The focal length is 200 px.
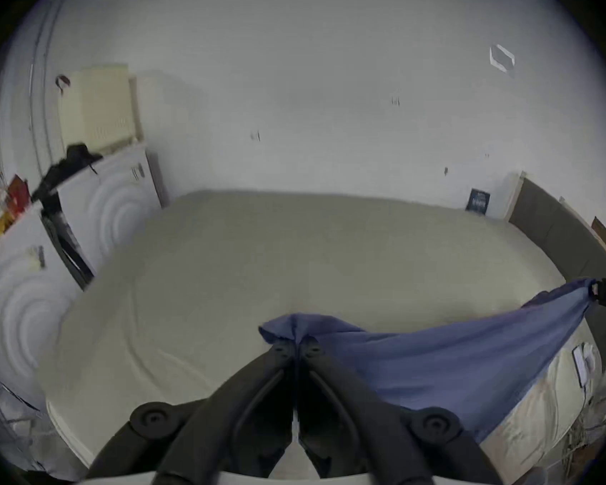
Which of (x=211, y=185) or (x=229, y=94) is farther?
(x=211, y=185)

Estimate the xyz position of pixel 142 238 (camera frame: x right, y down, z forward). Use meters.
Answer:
(-0.627, -0.023, 0.629)

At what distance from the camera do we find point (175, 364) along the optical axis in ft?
0.955

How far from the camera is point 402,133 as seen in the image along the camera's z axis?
2.599 ft

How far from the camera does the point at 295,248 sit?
0.583 metres

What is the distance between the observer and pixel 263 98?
759mm

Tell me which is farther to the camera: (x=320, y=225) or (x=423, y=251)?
(x=320, y=225)

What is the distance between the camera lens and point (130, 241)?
616 mm

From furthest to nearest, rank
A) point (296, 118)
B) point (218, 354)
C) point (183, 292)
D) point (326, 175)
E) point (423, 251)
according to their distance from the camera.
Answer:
point (326, 175) > point (296, 118) > point (423, 251) > point (183, 292) > point (218, 354)

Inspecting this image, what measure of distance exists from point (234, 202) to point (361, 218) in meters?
0.545

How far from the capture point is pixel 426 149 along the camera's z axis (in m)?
0.813

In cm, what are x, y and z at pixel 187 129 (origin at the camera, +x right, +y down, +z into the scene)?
(-59.0, -59.9, 84.1)

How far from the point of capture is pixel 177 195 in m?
1.064

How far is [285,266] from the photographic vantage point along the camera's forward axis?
519mm

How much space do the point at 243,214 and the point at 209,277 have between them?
1.133 feet

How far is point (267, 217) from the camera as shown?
74.1cm

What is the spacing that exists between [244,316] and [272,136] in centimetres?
80.2

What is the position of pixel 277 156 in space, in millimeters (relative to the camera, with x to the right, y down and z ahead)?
(-120, -415, 916)

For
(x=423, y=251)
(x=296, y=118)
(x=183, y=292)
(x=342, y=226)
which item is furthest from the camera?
(x=296, y=118)

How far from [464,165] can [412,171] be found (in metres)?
0.328

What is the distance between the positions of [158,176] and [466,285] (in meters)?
1.543

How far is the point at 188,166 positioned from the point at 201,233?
570mm
